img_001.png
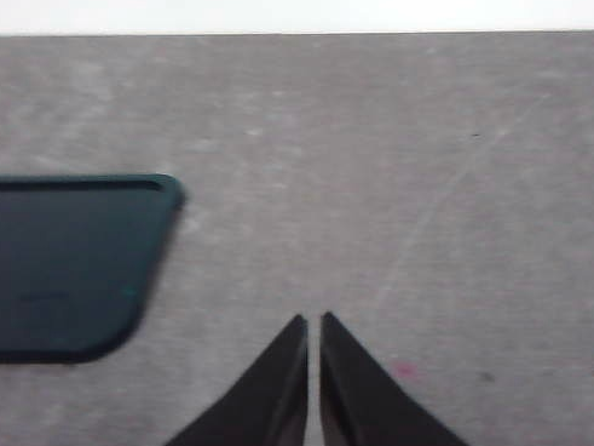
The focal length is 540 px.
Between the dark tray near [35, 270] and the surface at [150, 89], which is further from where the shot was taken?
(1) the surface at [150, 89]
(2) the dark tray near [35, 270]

1

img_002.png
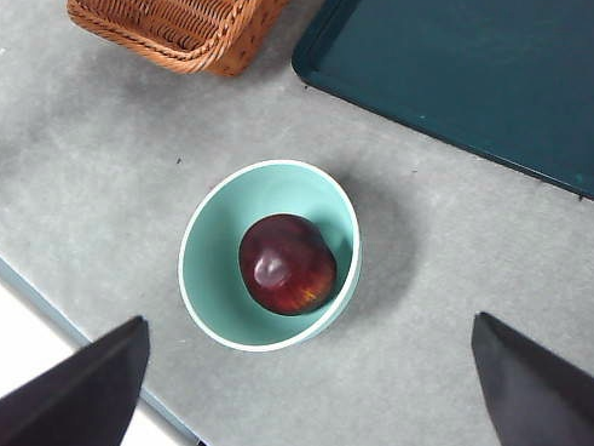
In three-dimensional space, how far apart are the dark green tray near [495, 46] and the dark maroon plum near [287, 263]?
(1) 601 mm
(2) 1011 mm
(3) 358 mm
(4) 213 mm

4

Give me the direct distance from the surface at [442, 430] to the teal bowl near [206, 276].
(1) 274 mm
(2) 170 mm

2

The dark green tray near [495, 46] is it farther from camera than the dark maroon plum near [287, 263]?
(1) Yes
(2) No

1

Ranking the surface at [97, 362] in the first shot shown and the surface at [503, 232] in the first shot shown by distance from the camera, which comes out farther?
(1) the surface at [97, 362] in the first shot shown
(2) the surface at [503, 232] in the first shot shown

2

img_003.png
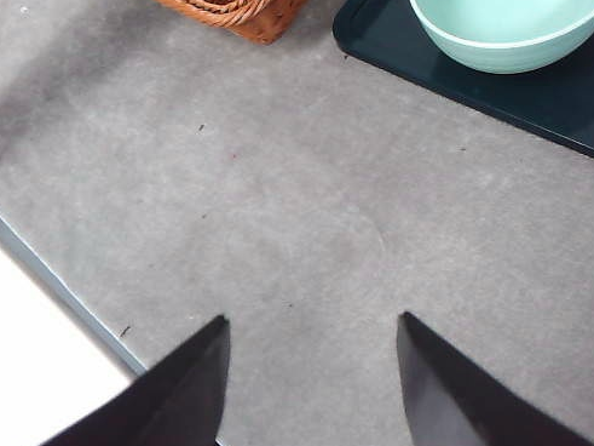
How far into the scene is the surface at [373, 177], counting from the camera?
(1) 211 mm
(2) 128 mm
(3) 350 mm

3

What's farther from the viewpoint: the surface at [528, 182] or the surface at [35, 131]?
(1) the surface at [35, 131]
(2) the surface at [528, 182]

1

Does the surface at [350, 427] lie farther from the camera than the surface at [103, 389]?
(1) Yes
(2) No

2

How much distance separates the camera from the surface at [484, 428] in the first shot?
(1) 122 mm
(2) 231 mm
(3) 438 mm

2

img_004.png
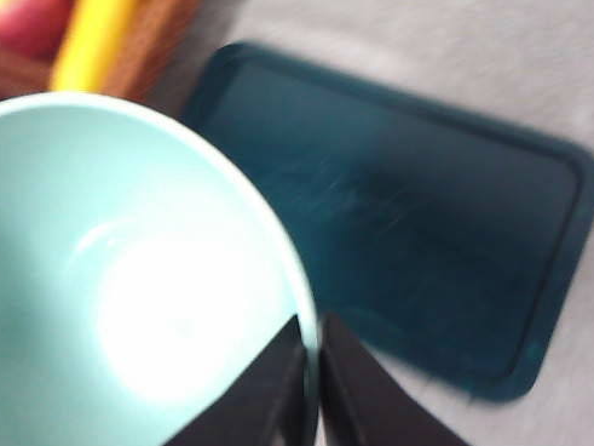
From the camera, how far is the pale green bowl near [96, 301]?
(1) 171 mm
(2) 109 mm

1

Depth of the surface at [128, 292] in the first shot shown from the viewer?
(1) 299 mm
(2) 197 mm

1

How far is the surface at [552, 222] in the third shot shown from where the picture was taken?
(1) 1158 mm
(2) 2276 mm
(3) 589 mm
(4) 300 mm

4

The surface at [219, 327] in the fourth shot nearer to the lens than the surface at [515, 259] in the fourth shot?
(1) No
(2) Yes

2

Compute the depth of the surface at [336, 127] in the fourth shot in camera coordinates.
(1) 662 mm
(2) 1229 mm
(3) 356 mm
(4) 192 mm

3

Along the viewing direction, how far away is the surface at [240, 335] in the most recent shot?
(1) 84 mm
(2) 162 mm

2

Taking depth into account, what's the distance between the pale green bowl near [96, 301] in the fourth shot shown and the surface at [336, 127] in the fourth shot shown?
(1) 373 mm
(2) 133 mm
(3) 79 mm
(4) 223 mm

4

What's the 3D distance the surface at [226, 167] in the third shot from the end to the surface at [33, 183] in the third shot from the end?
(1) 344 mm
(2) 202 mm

2

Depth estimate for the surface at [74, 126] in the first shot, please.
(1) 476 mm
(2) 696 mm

1

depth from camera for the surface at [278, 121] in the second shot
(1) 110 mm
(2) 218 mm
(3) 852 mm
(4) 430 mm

4

